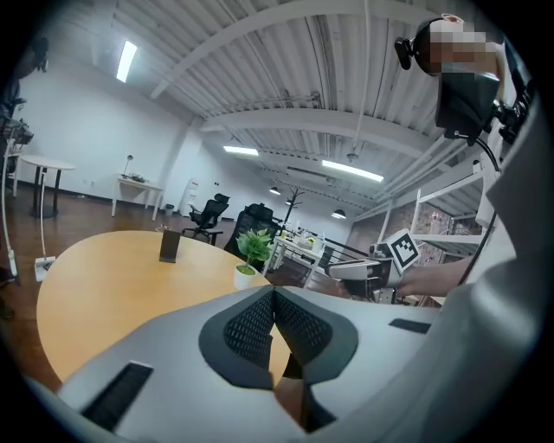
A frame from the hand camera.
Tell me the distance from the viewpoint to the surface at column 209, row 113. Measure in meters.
about 2.72 m
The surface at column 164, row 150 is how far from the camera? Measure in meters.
about 2.70 m
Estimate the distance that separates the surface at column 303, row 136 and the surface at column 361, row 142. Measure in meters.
about 1.32 m
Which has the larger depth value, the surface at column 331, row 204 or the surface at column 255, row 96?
the surface at column 331, row 204
